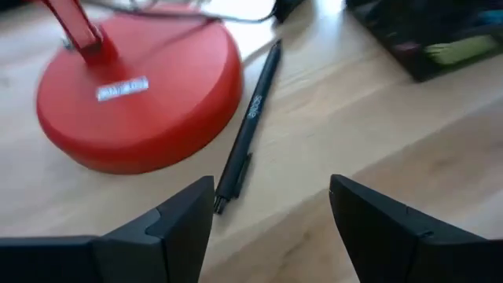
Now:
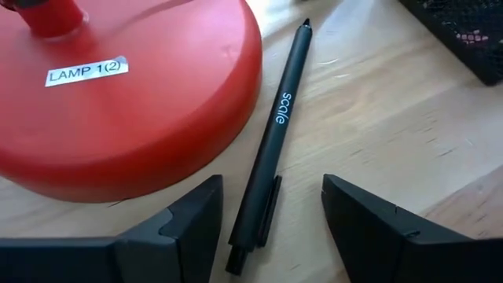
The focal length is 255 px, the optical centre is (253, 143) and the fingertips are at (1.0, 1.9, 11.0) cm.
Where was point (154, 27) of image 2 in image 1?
[165, 56]
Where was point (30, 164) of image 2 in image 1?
[87, 147]
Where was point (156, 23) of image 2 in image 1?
[166, 54]
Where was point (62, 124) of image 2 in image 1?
[107, 122]
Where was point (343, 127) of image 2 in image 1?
[302, 118]
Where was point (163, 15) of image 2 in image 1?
[170, 48]
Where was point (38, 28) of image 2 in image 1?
[91, 62]
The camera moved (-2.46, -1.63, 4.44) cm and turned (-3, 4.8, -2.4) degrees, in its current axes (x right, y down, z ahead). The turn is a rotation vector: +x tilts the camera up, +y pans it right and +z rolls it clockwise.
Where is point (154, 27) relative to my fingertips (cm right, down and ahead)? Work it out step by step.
In image 1: (165, 56)
Lens distortion: small
With the camera's turn undone = (165, 56) rotated by (3, -4.8, 2.4) degrees = (142, 33)
Disparity in x = 142 - 154 = -12 px
Pixels from centre = 142 - 253 = -111 px
Depth = (focal length * move right - pixels from centre * move ahead) / disparity = (255 * (-2.46) - (-111) * 4.44) / (-12) = (-627.3 - (-492.84)) / (-12) = -134.46 / (-12) = 11.2 cm
Right of the camera = (x - centre x) * depth / focal length = (154 - 253) * 11.2 / 255 = -4.3 cm
Down from the camera = (y - centre y) * depth / focal length = (27 - 143) * 11.2 / 255 = -5.1 cm
Offset = (right, down, depth) - fingertips = (-4.3, -5.1, 11.2) - (1.0, 1.9, 11.0) = (-5.3, -7.0, 0.2) cm
Between the fingers? no
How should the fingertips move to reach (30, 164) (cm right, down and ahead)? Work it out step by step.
In image 1: (87, 147)
Lens distortion: small
With the camera's turn undone = (87, 147) rotated by (3, -4.8, 2.4) degrees = (55, 126)
Disparity in y = 126 - 164 = -38 px
Pixels from centre = 126 - 143 = -17 px
Depth = (focal length * move down - pixels from centre * move ahead) / disparity = (255 * (-1.63) - (-17) * 4.44) / (-38) = (-415.65 - (-75.48)) / (-38) = -340.17 / (-38) = 9.0 cm
Right of the camera = (x - centre x) * depth / focal length = (30 - 253) * 9.0 / 255 = -7.9 cm
Down from the camera = (y - centre y) * depth / focal length = (164 - 143) * 9.0 / 255 = 0.7 cm
Offset = (right, down, depth) - fingertips = (-7.9, 0.7, 9.0) - (1.0, 1.9, 11.0) = (-8.9, -1.2, -2.0) cm
Between the fingers? no
